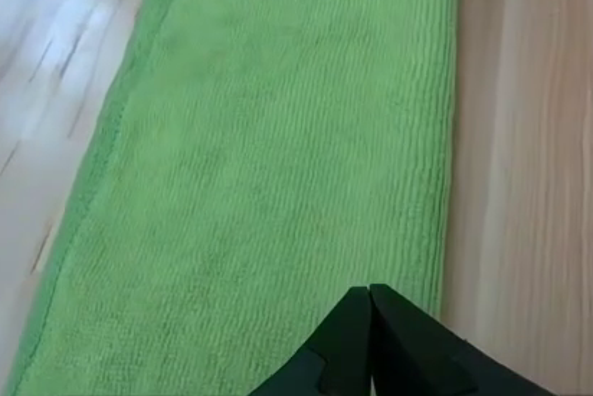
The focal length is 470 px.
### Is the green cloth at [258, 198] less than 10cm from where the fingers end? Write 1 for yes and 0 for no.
1

